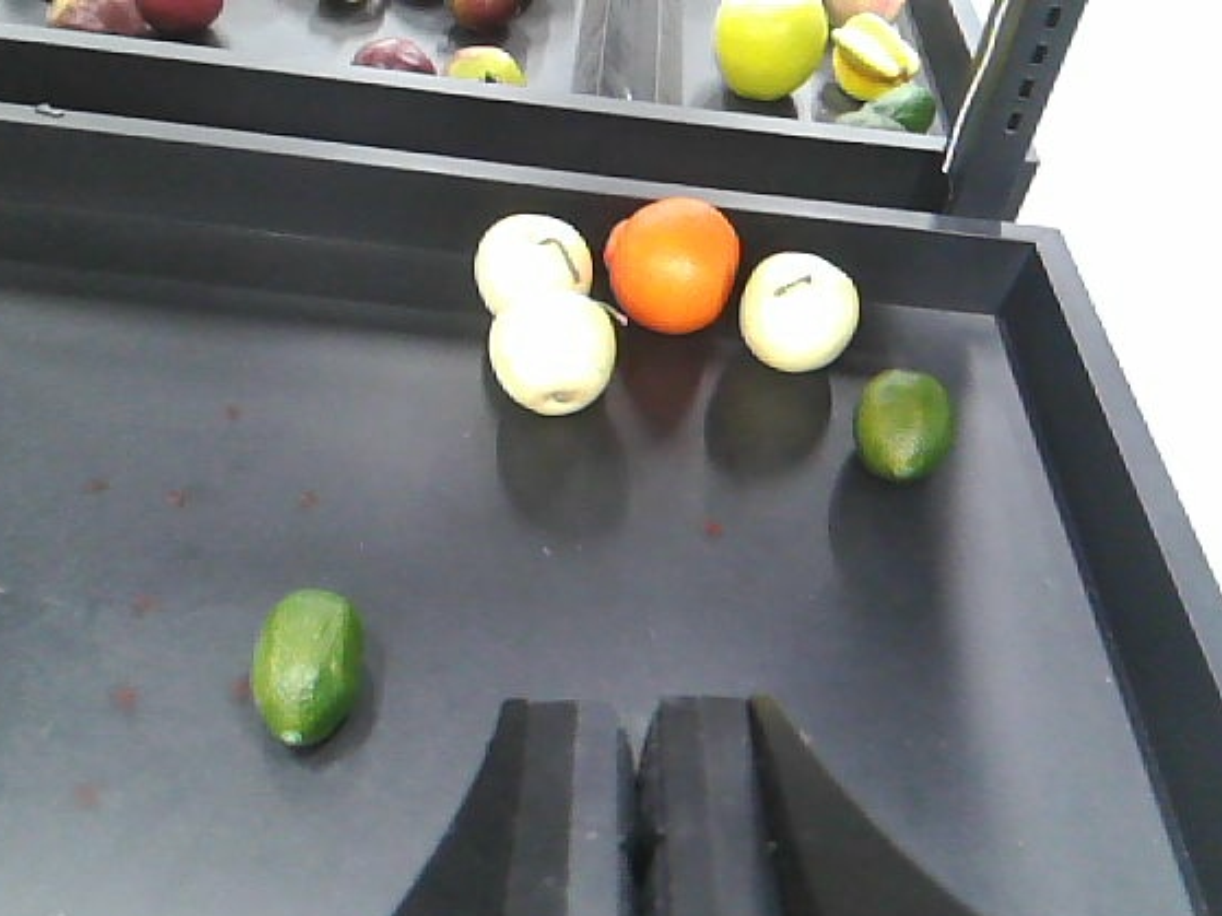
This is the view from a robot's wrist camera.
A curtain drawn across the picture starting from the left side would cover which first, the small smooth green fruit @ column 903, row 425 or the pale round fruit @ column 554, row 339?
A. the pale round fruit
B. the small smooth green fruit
A
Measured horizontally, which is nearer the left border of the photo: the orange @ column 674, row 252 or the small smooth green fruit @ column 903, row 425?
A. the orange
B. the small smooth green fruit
A
